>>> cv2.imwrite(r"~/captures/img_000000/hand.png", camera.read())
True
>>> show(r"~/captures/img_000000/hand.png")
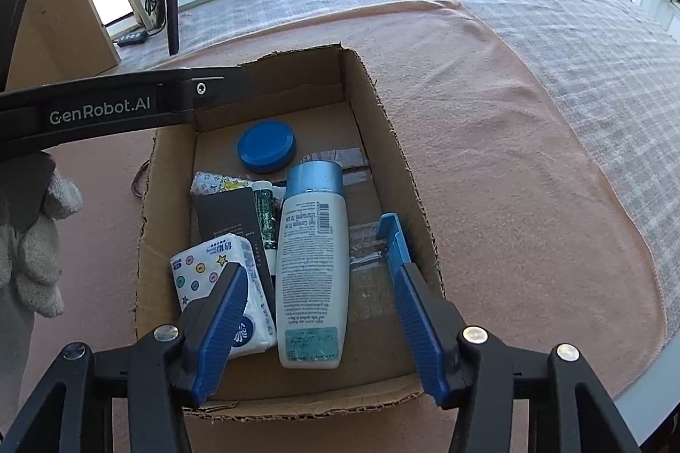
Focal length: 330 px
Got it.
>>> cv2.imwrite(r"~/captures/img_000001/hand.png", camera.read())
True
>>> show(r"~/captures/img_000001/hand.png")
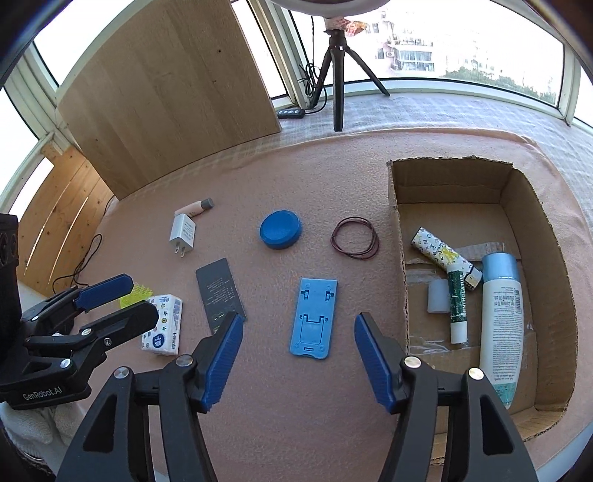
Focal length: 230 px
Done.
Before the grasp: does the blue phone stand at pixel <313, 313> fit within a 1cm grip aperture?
Nope
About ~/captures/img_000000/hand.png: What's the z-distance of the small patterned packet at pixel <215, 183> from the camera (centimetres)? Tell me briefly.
The camera is separated from the small patterned packet at pixel <215, 183> by 25.8cm.
